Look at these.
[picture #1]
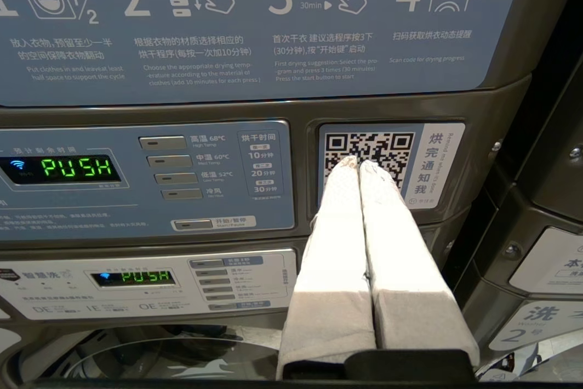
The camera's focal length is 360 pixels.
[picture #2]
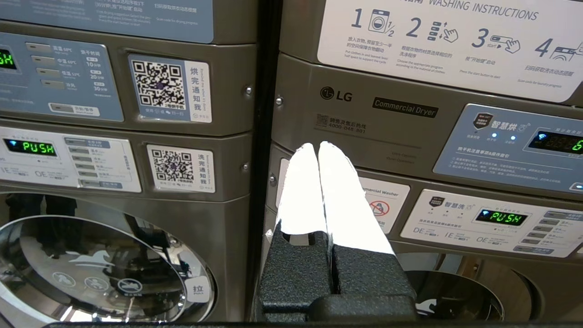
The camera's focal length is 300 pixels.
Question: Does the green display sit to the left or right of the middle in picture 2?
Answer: right

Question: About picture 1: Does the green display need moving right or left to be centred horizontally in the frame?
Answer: right

